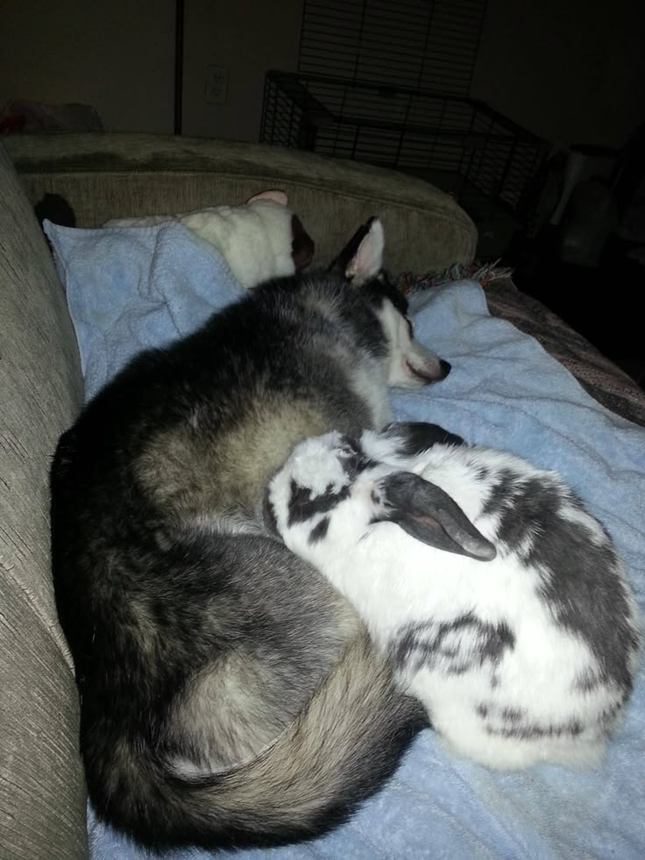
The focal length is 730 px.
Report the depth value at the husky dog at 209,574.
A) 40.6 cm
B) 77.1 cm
B
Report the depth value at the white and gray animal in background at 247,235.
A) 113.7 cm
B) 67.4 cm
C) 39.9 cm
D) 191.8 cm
A
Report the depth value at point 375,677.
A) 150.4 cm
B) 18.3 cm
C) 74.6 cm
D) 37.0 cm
C
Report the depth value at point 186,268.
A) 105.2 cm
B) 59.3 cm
A
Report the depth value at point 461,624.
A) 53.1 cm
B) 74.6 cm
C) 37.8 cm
B
